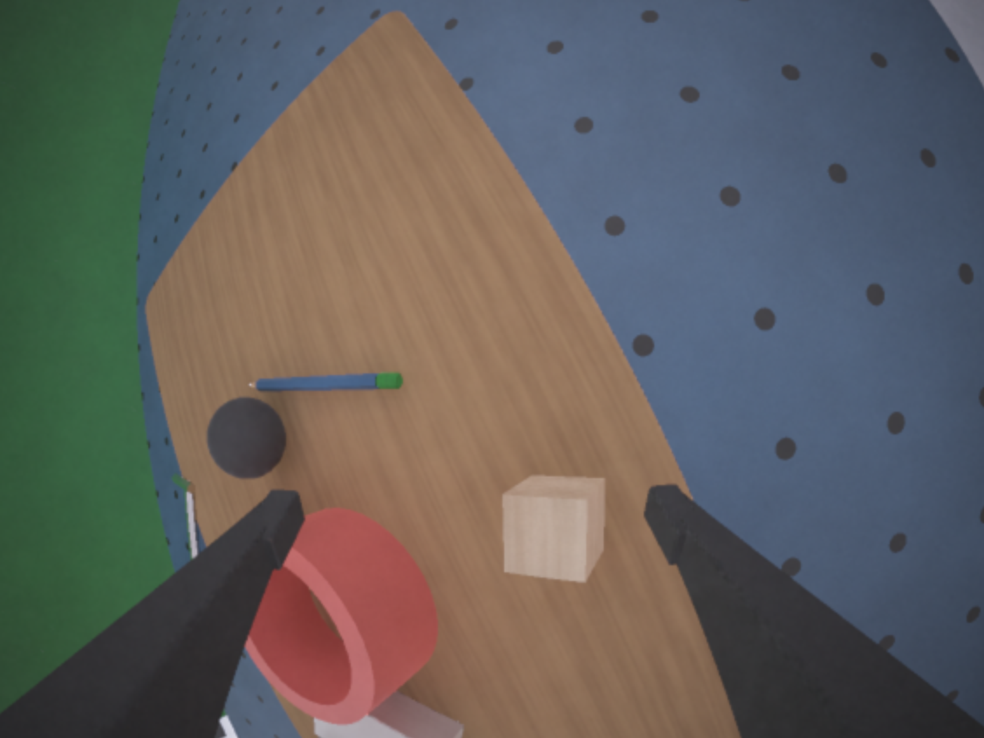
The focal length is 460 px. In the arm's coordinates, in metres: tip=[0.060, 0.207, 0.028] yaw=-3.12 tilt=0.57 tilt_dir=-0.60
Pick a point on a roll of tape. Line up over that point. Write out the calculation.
Roll of tape: pixel (363, 609)
Going straight down, the gripper lands at: (559, 456)
Offset right in the picture ≈ -0.062 m
Offset up in the picture ≈ -0.060 m
Picture right, in the arm's axes = (cos(yaw), sin(yaw)) = (cos(-3.12), sin(-3.12)) = (-1.000, -0.022)
Picture up, in the arm's axes = (-sin(yaw), cos(yaw)) = (0.022, -1.000)
Move = offset right × picture right + offset up × picture up = -0.062 × (-1.000, -0.022) + (-0.060) × (0.022, -1.000) = (0.061, 0.061) m
Target = tip + move = (0.060, 0.207) + (0.061, 0.061) = (0.121, 0.268) m
Length of the move = √(0.061² + 0.061²) = 0.086 m
Lined up to begin with (within 0.02 m)? 0.086 ≥ 0.02, so no
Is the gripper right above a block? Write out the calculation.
Block: pixel (553, 527)
Going straight down, the gripper lands at: (559, 456)
Offset right in the picture ≈ 0.007 m
Offset up in the picture ≈ -0.017 m
Picture right, in the arm's axes = (cos(yaw), sin(yaw)) = (cos(-3.12), sin(-3.12)) = (-1.000, -0.022)
Picture up, in the arm's axes = (-sin(yaw), cos(yaw)) = (0.022, -1.000)
Move = offset right × picture right + offset up × picture up = 0.007 × (-1.000, -0.022) + (-0.017) × (0.022, -1.000) = (-0.007, 0.017) m
Target = tip + move = (0.060, 0.207) + (-0.007, 0.017) = (0.053, 0.224) m
Length of the move = √((-0.007)² + 0.017²) = 0.018 m
Lined up (within 0.02 m)? 0.018 < 0.02, so yes
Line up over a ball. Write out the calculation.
Ball: pixel (246, 438)
Going straight down, the gripper lands at: (559, 456)
Offset right in the picture ≈ -0.139 m
Offset up in the picture ≈ 0.001 m
Picture right, in the arm's axes = (cos(yaw), sin(yaw)) = (cos(-3.12), sin(-3.12)) = (-1.000, -0.022)
Picture up, in the arm's axes = (-sin(yaw), cos(yaw)) = (0.022, -1.000)
Move = offset right × picture right + offset up × picture up = -0.139 × (-1.000, -0.022) + 0.001 × (0.022, -1.000) = (0.139, 0.002) m
Target = tip + move = (0.060, 0.207) + (0.139, 0.002) = (0.199, 0.209) m
Length of the move = √(0.139² + 0.002²) = 0.139 m
Lined up to begin with (within 0.02 m)? 0.139 ≥ 0.02, so no
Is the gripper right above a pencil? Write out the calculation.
Pencil: pixel (332, 382)
Going straight down, the gripper lands at: (559, 456)
Offset right in the picture ≈ -0.104 m
Offset up in the picture ≈ 0.026 m
Picture right, in the arm's axes = (cos(yaw), sin(yaw)) = (cos(-3.12), sin(-3.12)) = (-1.000, -0.022)
Picture up, in the arm's axes = (-sin(yaw), cos(yaw)) = (0.022, -1.000)
Move = offset right × picture right + offset up × picture up = -0.104 × (-1.000, -0.022) + 0.026 × (0.022, -1.000) = (0.105, -0.024) m
Target = tip + move = (0.060, 0.207) + (0.105, -0.024) = (0.165, 0.183) m
Length of the move = √(0.105² + (-0.024)²) = 0.108 m
Lined up (within 0.02 m)? 0.108 ≥ 0.02, so no
